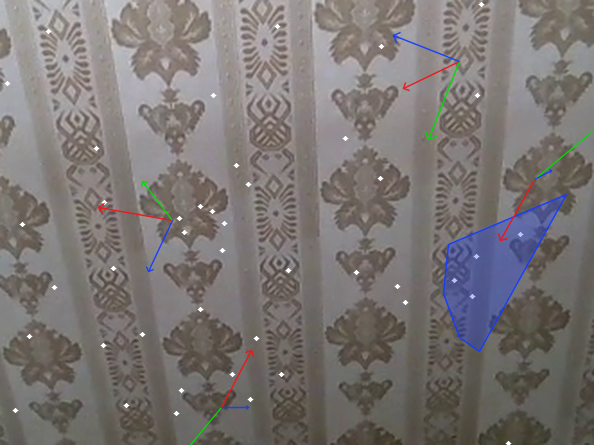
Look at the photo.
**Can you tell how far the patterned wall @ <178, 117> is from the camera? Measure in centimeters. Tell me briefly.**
Looks like 51.1 centimetres.

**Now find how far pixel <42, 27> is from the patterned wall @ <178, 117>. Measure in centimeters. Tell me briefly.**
11.3 centimetres or so.

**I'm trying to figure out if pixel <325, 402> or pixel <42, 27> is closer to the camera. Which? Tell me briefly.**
I'd say pixel <42, 27>.

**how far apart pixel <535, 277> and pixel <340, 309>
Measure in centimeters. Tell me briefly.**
Roughly 16.4 centimetres in a straight line.

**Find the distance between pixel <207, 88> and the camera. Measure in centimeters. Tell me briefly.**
Somewhere near 50.2 centimetres.

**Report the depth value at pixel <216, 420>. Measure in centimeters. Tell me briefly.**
Approximately 64.3 centimetres.

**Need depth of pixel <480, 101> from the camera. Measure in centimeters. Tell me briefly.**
I'd estimate 52.1 centimetres.

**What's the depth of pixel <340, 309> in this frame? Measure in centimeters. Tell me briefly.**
Somewhere near 59.6 centimetres.

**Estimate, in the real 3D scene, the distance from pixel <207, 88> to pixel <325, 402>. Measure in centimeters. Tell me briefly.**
It comes to 30.8 centimetres.

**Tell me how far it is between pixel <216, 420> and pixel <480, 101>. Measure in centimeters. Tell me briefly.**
Estimated: 36.3 centimetres.

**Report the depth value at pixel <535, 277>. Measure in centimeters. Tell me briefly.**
I'd say 59.4 centimetres.

